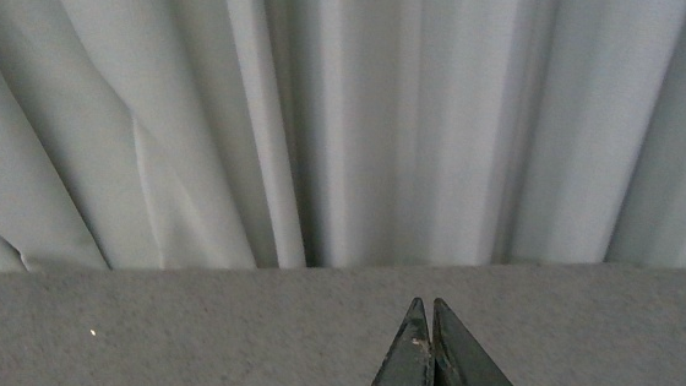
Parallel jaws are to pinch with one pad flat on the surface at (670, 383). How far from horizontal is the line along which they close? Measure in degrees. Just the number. 90
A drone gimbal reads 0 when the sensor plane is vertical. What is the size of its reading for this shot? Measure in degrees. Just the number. 31
